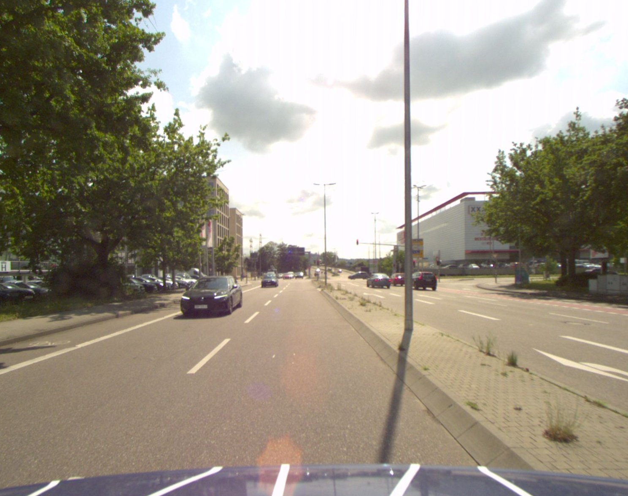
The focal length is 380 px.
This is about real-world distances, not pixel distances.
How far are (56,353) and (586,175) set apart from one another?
103ft

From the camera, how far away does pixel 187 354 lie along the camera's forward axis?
25.5 feet

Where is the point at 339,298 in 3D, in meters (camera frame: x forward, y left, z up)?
(18.75, -1.14, -2.53)

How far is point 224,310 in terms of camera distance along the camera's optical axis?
1357 centimetres

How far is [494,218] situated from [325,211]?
1543cm

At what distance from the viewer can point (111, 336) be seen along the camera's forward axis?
10.1 metres

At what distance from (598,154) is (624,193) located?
114 inches

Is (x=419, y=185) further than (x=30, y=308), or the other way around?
(x=419, y=185)

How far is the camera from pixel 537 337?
998 centimetres

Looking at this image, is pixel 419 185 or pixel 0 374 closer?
pixel 0 374

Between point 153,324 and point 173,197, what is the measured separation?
29.1 feet

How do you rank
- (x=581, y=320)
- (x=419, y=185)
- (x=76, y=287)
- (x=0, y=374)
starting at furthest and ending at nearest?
(x=419, y=185) > (x=76, y=287) > (x=581, y=320) > (x=0, y=374)

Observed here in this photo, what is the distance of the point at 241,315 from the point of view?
573 inches

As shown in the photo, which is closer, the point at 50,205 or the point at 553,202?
the point at 50,205

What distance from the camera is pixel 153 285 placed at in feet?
102

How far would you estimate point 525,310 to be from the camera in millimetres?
16896

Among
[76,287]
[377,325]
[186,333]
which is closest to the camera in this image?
[377,325]

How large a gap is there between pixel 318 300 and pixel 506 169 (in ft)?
74.0

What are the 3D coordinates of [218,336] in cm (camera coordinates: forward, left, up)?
(1000, 262, -238)

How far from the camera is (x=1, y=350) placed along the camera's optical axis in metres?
8.24

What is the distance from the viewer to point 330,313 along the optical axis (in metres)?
14.2

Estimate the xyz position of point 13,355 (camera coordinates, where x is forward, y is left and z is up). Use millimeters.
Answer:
(7852, 6678, -2372)

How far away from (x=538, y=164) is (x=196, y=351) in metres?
36.6
